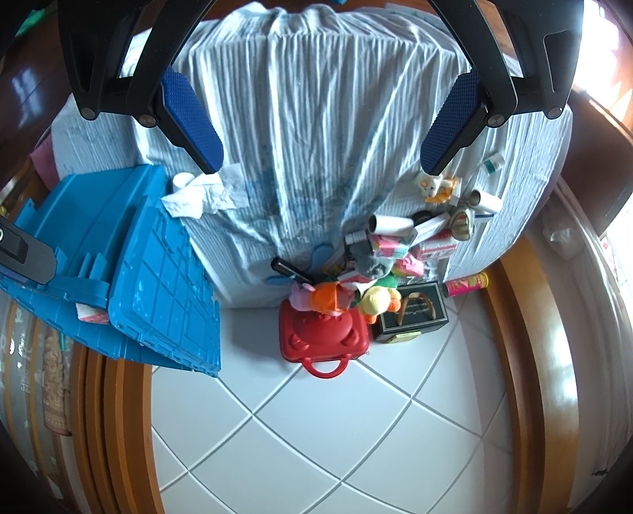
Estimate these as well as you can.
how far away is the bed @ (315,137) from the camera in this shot 37.3 centimeters
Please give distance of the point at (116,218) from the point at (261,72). 29.4 centimeters
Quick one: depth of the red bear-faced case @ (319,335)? 72.8 centimeters
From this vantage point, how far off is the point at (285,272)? 64.7 centimeters
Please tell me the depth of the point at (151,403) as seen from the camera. 66.6 centimeters
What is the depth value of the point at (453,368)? 78.8 centimeters
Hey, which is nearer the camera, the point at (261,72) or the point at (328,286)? The point at (261,72)
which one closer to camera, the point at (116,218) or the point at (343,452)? The point at (116,218)
